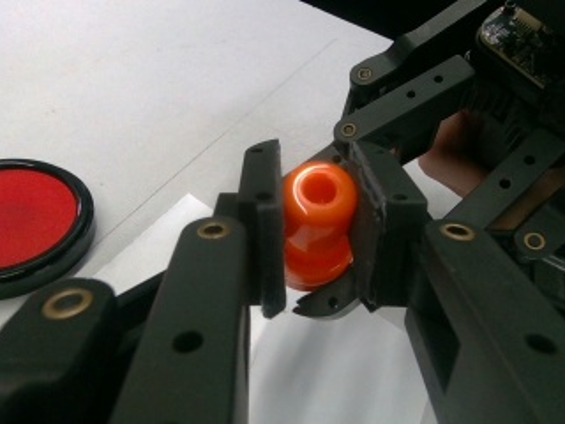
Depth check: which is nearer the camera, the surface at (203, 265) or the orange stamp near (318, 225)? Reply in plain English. The surface at (203, 265), I think.
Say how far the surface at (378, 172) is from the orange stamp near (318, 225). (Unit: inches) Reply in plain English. It comes to 0.7 inches.
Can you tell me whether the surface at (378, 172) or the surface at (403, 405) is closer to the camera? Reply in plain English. The surface at (378, 172) is closer.
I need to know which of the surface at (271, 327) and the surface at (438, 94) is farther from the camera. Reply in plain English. The surface at (271, 327) is the more distant one.
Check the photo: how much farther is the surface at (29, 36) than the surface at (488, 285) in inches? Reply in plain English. 8.4 inches behind.
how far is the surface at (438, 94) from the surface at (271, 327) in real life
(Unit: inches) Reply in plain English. 4.5 inches or so.
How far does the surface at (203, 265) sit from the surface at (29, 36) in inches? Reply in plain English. Approximately 11.7 inches.
